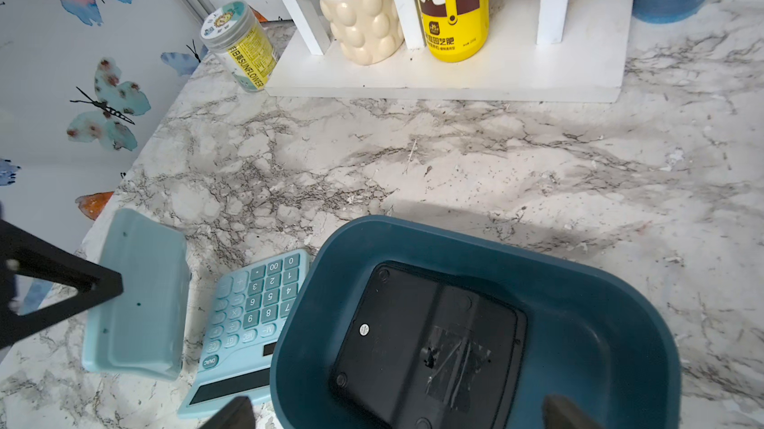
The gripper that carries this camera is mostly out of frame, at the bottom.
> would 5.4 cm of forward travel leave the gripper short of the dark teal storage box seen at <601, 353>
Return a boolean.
True
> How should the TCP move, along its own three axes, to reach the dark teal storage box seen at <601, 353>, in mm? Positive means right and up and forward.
[154, -80, 105]
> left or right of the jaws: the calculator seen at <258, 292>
left
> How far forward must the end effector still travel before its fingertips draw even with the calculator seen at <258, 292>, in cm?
20.4
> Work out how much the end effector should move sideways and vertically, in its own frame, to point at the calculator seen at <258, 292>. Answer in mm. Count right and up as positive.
[-144, -99]
